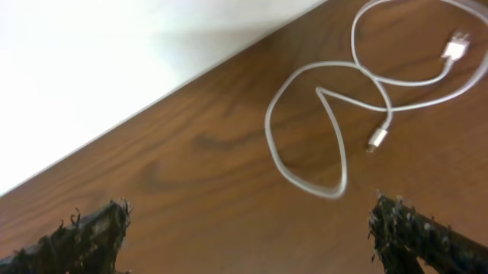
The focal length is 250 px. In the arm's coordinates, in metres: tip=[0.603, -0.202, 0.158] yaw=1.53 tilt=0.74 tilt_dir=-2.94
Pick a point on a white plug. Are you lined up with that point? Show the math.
White plug: at (456, 46)
Where the gripper would land if lowered vertically: (277, 216)
Offset right in the image ≈ 0.182 m
Offset up in the image ≈ 0.161 m
Image right, in the arm's axes = (cos(yaw), sin(yaw)) = (cos(1.53), sin(1.53)) = (0.041, 0.999)
Image up, in the arm's axes = (-sin(yaw), cos(yaw)) = (-0.999, 0.041)
Move = offset right × image right + offset up × image up = 0.182 × (0.041, 0.999) + 0.161 × (-0.999, 0.041) = (-0.153, 0.188) m
Goal = tip + move = (0.603, -0.202) + (-0.153, 0.188) = (0.450, -0.014) m
Length of the move = √((-0.153)² + 0.188²) = 0.242 m
Lined up (within 0.02 m)? 0.242 ≥ 0.02, so no
